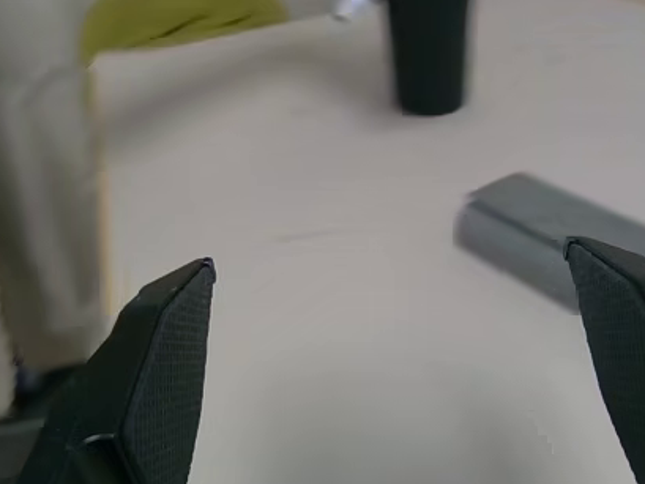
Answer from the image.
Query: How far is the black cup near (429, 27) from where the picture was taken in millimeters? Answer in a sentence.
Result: The black cup near (429, 27) sits 456mm from the camera.
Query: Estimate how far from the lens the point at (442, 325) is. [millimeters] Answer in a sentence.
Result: The camera is separated from the point at (442, 325) by 306mm.
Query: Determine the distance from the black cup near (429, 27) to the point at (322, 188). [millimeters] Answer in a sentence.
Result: A string stretched from the black cup near (429, 27) to the point at (322, 188) would measure 149mm.
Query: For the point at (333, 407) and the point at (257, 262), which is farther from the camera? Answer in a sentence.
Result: Between the point at (333, 407) and the point at (257, 262), the one lying at greater depth is the point at (257, 262).
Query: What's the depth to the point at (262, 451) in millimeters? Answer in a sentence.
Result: The point at (262, 451) appears at a camera distance of 257mm.
